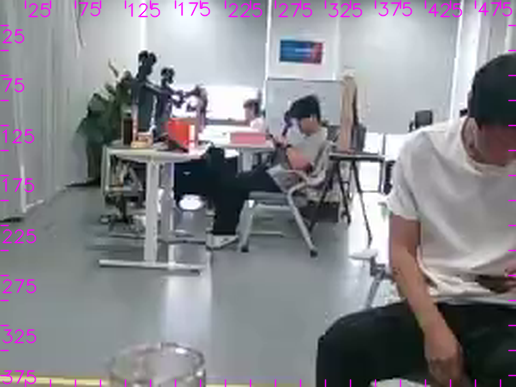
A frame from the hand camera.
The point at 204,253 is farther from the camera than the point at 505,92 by 357 cm.
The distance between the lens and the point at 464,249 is 170 cm.
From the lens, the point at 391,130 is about 690 cm away.
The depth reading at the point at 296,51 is 688 cm.
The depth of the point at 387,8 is 683 cm.
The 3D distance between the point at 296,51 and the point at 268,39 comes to 28 cm.
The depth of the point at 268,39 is 689 cm.
